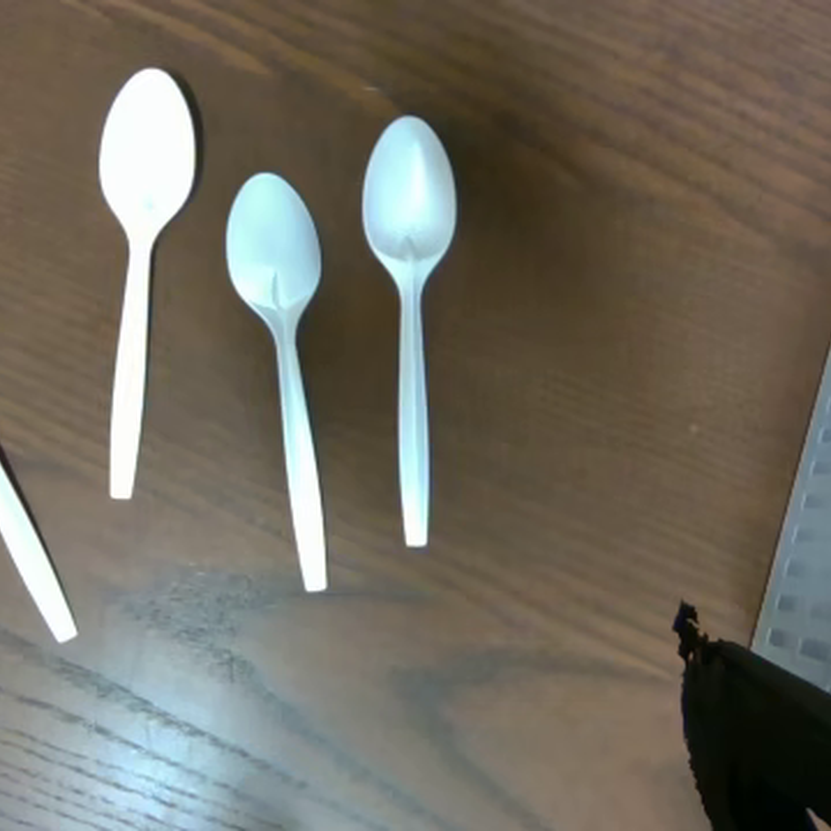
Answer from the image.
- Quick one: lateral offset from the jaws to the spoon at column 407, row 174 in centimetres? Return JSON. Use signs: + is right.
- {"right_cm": 3.3}
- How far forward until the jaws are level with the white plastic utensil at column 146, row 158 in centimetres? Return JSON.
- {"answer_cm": 24.2}
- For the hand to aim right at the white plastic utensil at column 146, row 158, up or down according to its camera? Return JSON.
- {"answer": "up"}
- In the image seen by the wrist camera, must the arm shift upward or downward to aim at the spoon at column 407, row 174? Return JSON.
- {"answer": "up"}
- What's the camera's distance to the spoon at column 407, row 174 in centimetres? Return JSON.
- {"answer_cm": 29.8}
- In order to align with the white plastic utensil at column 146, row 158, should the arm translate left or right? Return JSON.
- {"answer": "left"}
